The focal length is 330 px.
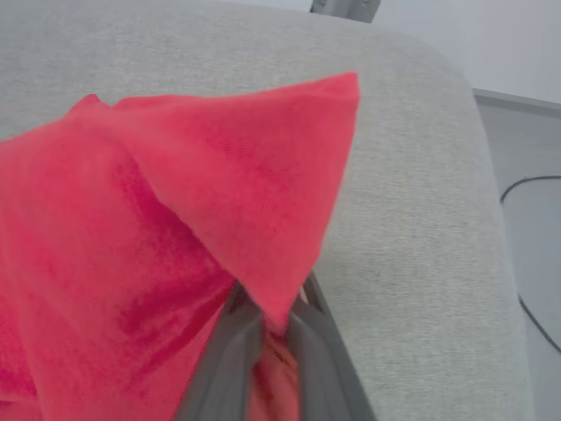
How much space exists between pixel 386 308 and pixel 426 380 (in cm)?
5.0

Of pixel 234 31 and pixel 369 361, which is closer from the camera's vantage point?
pixel 369 361

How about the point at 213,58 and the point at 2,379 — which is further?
the point at 213,58

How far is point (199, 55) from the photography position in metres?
0.29

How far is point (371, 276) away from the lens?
23.5 centimetres

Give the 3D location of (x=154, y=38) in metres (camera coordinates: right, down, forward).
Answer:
(-0.114, -0.155, 0.292)

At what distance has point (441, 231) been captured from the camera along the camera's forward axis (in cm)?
24.6

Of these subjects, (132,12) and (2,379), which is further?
(132,12)

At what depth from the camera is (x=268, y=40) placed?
0.31m

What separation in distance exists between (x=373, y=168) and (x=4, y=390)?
10.23 inches

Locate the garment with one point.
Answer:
(95, 246)

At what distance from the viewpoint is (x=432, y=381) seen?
0.723 ft

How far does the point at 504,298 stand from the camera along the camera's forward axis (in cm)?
25.0

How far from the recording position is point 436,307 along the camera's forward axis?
0.767 feet

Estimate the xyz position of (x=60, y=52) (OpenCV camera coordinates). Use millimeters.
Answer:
(-185, -133, 267)

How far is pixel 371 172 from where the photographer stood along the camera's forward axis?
263mm

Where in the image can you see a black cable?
[555,177]

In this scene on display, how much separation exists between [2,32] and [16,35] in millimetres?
12

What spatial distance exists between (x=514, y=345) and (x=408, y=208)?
0.12m
